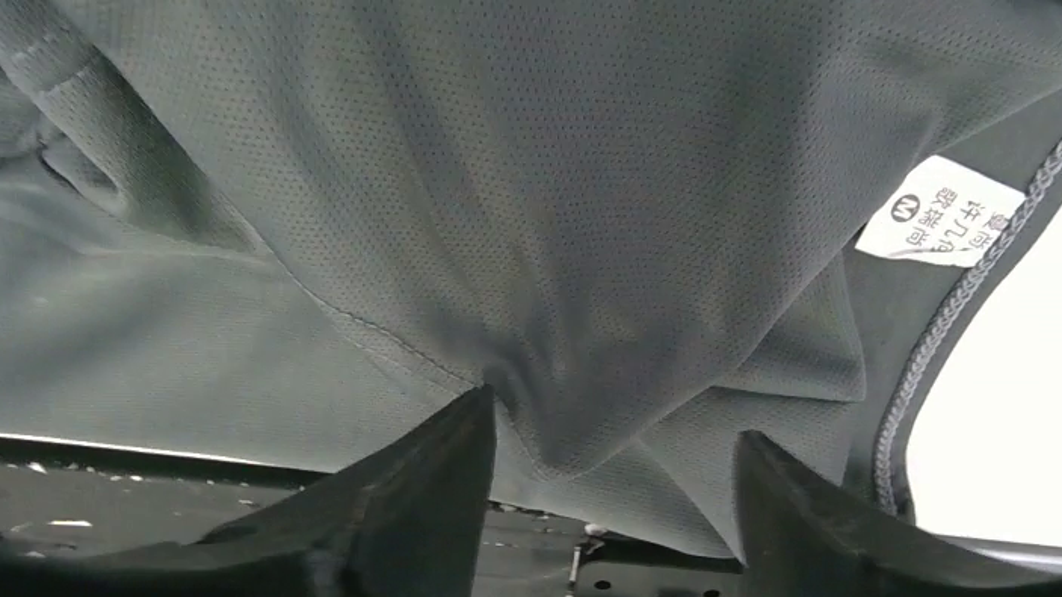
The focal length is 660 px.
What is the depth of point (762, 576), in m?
0.114
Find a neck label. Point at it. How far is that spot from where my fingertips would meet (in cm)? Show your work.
Where the fingertips would meet: at (606, 439), depth: about 14.9 cm
Neck label: at (938, 212), depth: about 15.1 cm
Forward = object depth - fingertip depth = 15.1 - 14.9 = 0.2 cm
Right of the fingertips: about 7.7 cm
Down from the fingertips: about -5.2 cm
Total distance = sqrt(forward^2 + right^2 + down^2) = sqrt(0.2^2 + 7.7^2 + (-5.2)^2) = 9.3 cm
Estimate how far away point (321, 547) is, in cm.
7.5
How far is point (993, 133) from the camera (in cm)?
13.9
